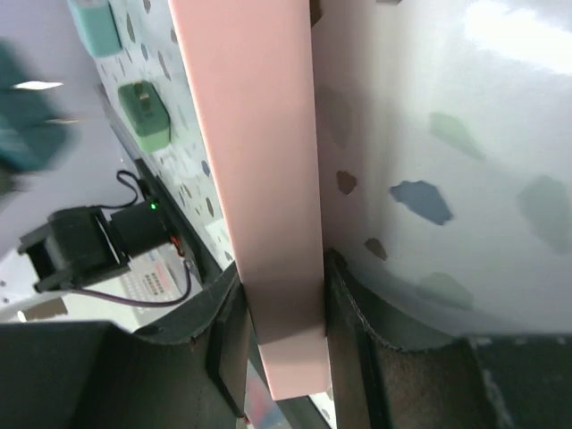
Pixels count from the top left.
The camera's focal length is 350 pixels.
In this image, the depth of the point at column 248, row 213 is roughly 9.5 centimetres.
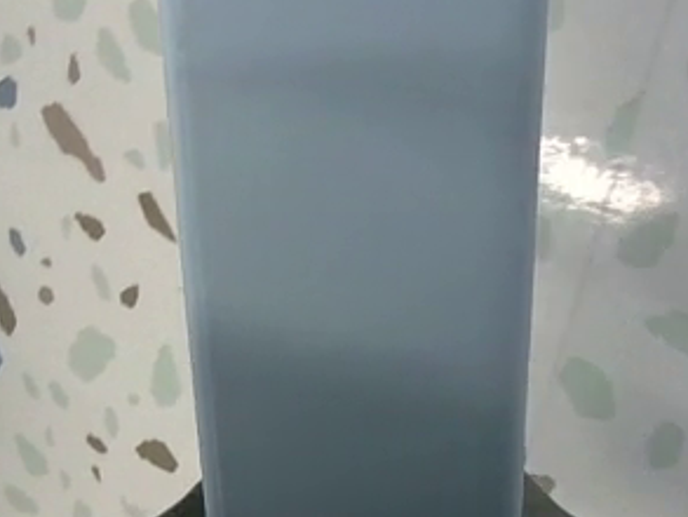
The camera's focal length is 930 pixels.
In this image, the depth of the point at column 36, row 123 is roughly 29.3 centimetres.
